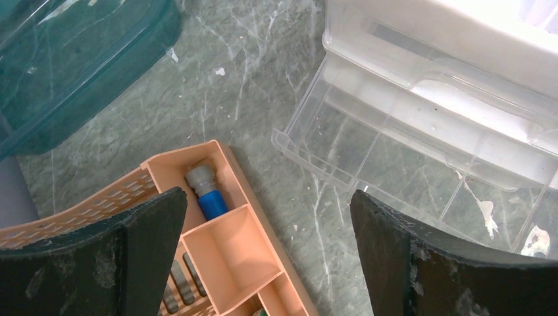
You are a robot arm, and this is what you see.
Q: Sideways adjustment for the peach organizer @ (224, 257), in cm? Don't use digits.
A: six centimetres left
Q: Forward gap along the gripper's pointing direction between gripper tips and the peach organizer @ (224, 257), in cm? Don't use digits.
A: four centimetres
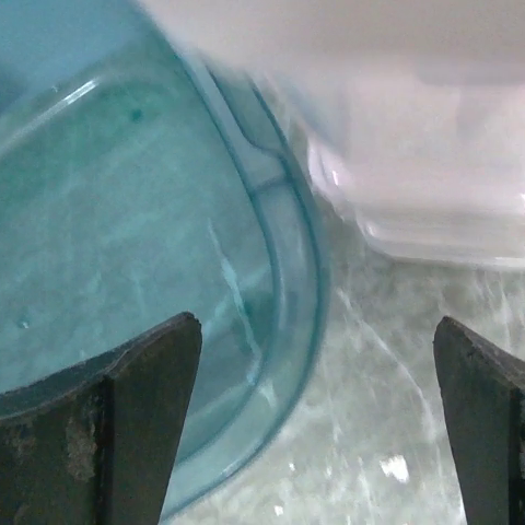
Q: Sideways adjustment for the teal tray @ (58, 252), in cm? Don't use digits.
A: fifteen centimetres left
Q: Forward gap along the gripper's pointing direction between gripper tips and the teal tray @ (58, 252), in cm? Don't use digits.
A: nine centimetres
